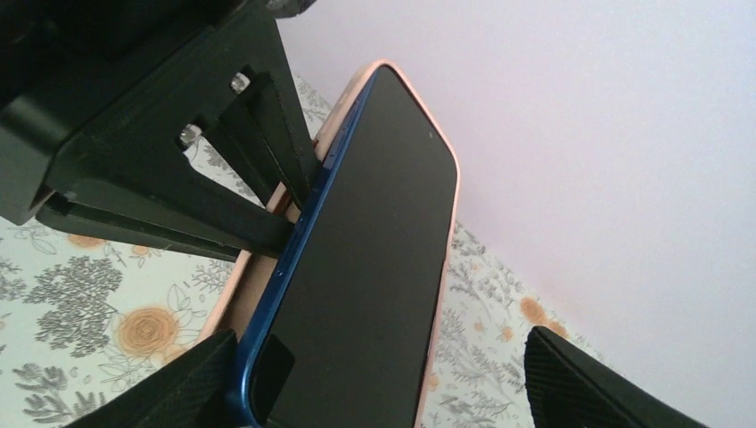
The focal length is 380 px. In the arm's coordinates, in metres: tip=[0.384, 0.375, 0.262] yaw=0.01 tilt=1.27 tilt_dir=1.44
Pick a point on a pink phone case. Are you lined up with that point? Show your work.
Pink phone case: at (245, 284)
Where the gripper would land if lowered vertically: (359, 381)
Offset right in the image ≈ -0.038 m
Offset up in the image ≈ 0.015 m
Image right, in the arm's axes = (cos(yaw), sin(yaw)) = (cos(0.01), sin(0.01)) = (1.000, 0.010)
Image up, in the arm's axes = (-sin(yaw), cos(yaw)) = (-0.010, 1.000)
Move = offset right * image right + offset up * image up = -0.038 * (1.000, 0.010) + 0.015 * (-0.010, 1.000) = (-0.038, 0.015) m
New position = tip + move = (0.384, 0.375) + (-0.038, 0.015) = (0.346, 0.390) m
Distance to move = sqrt((-0.038)^2 + 0.015^2) = 0.041 m
Lined up (within 0.02 m)? 0.041 >= 0.02, so no
